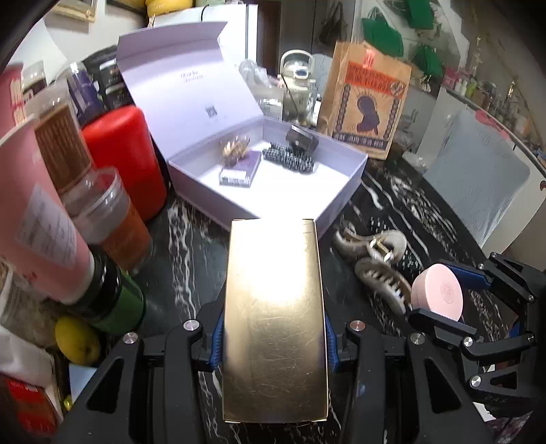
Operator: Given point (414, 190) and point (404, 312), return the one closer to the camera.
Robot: Point (404, 312) is the nearer one.
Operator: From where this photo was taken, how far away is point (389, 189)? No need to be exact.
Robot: Around 13 inches.
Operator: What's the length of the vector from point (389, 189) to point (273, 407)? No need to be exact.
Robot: roughly 15 inches
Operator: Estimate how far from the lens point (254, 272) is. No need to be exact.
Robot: That's 4 inches.
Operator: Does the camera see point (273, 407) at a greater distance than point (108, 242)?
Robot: no
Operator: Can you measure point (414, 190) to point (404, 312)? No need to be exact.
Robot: Approximately 11 inches.
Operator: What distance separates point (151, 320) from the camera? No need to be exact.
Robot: Looks like 7 inches.
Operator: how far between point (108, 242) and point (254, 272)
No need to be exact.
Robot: 7 inches or so.
